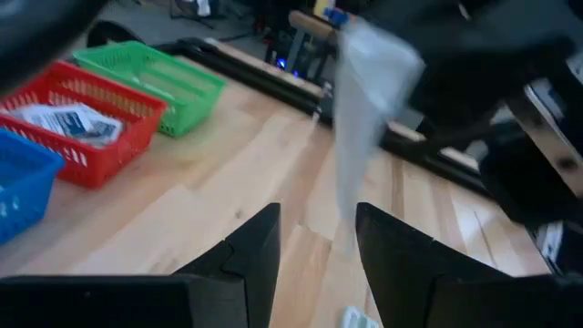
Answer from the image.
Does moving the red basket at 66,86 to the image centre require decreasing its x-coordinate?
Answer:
no
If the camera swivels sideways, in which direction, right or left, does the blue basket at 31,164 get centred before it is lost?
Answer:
left
